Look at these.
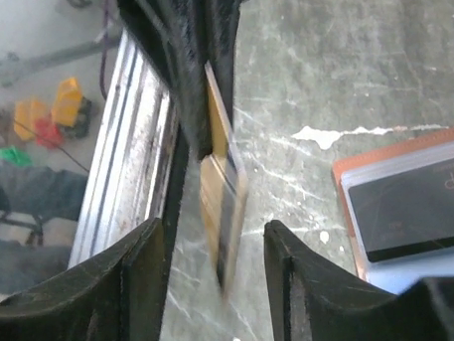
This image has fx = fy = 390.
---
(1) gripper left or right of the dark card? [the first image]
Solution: left
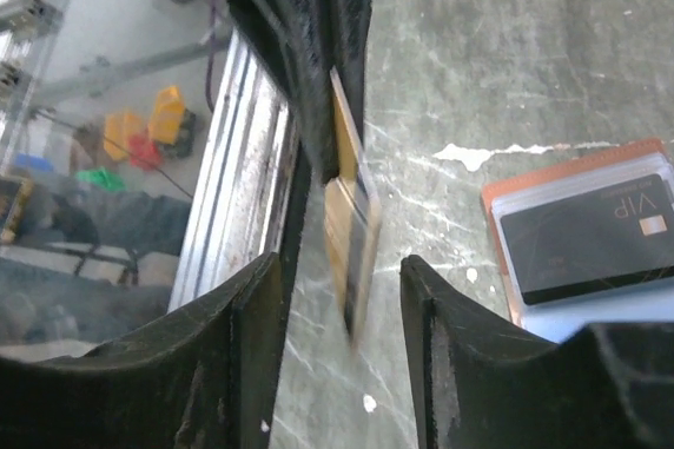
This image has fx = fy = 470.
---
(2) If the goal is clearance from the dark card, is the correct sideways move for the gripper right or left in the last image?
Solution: left
